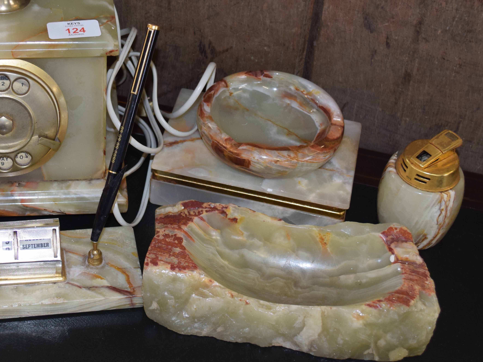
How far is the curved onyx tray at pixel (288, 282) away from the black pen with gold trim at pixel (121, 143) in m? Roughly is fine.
0.14m
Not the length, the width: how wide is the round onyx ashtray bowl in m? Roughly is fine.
0.10m
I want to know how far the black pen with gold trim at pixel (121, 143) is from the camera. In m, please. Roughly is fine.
0.62m
